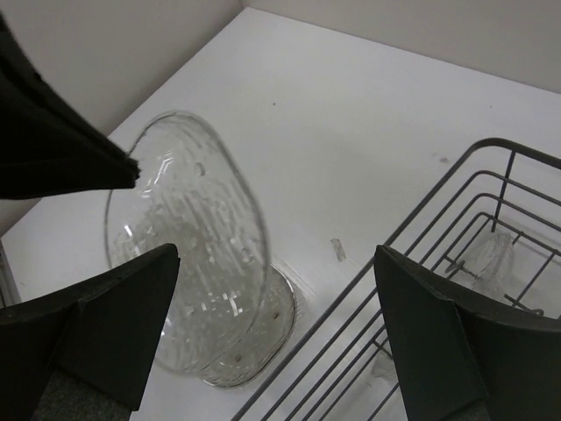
[request] Tell me if the surface at (391, 338) is farther away than the surface at (282, 124).
[reply] No
[request] Compare the depth of the surface at (307, 87) and the surface at (143, 38). Which is farther?
[reply] The surface at (143, 38)
[request] Checking: how far is the surface at (349, 81) from my camera right now?
[reply] 534 mm
[request] How much distance lies between the surface at (282, 124) and the surface at (74, 316), point to point?
[reply] 487 mm
[request] Which one is closer up, the surface at (74, 316) or the surface at (268, 309)?
[reply] The surface at (74, 316)
[request] need distance the surface at (143, 38) to the surface at (391, 338)
[reply] 742 mm
